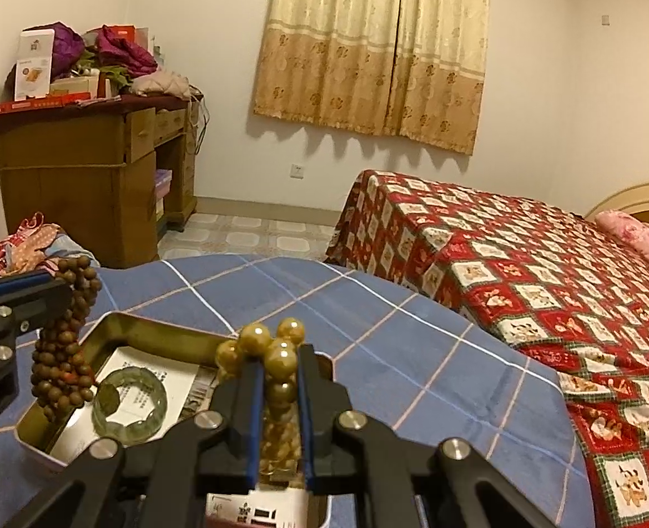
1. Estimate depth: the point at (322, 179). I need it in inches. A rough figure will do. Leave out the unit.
88
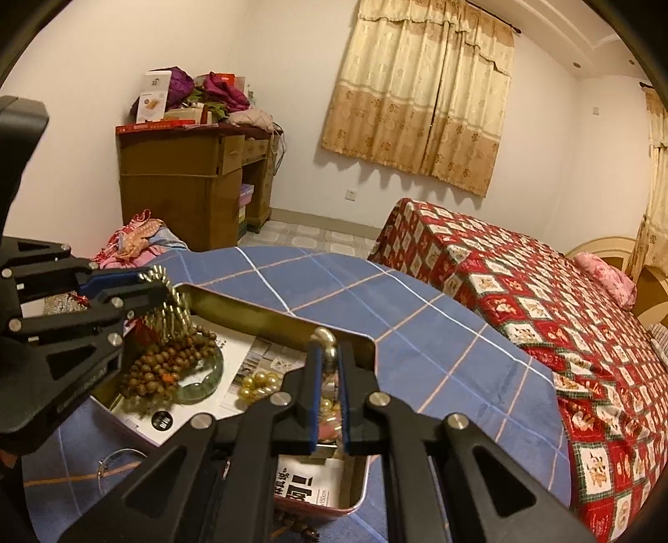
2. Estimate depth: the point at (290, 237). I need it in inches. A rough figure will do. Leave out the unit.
78
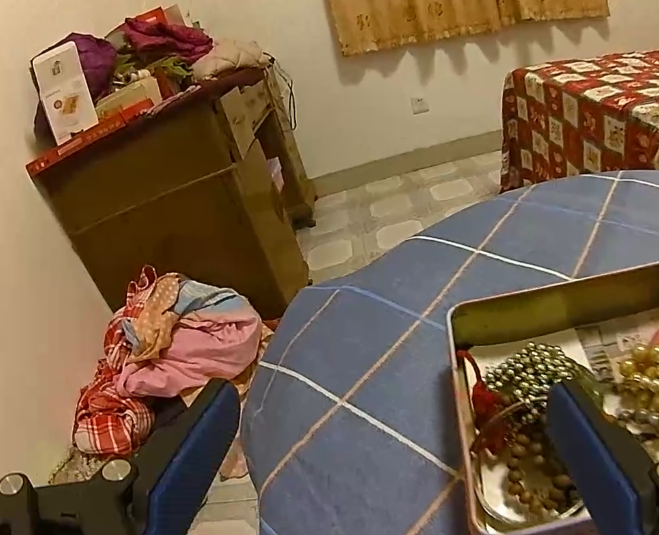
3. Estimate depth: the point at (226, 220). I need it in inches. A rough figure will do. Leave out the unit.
42
